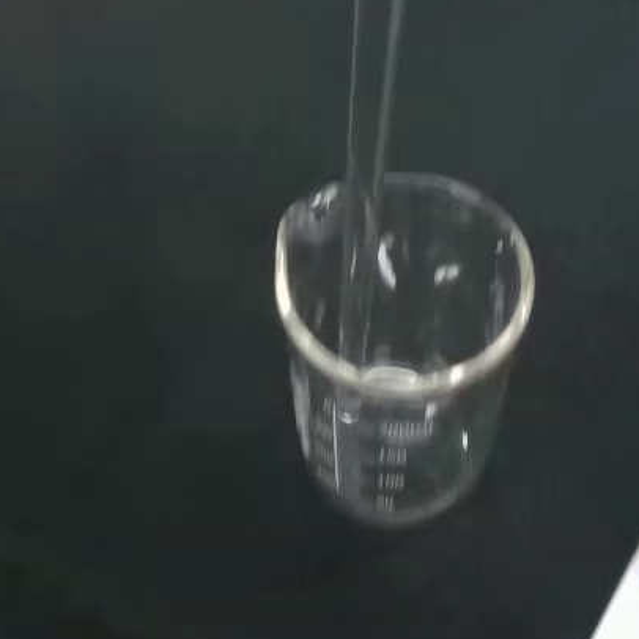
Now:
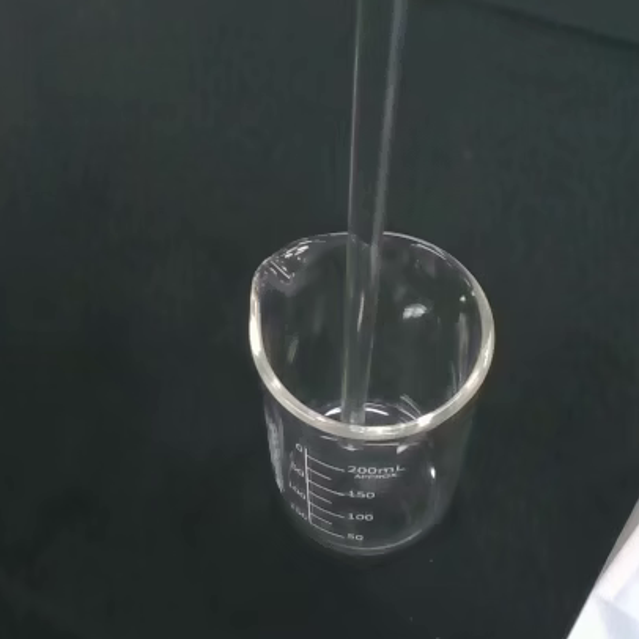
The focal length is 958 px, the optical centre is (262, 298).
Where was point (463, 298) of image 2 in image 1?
[500, 247]
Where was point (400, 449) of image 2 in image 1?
[430, 411]
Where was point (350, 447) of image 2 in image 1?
[379, 406]
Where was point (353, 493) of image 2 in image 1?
[383, 454]
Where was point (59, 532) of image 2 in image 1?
[77, 498]
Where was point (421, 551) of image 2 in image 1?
[451, 520]
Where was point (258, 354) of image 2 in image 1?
[285, 308]
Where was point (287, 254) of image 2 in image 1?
[314, 200]
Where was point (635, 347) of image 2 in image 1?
out of view
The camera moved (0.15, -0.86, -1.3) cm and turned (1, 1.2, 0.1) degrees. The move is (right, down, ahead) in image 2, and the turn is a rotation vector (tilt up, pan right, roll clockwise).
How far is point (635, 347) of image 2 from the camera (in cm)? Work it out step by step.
In image 1: out of view, so can't triangulate
Depth ~ 37.3 cm
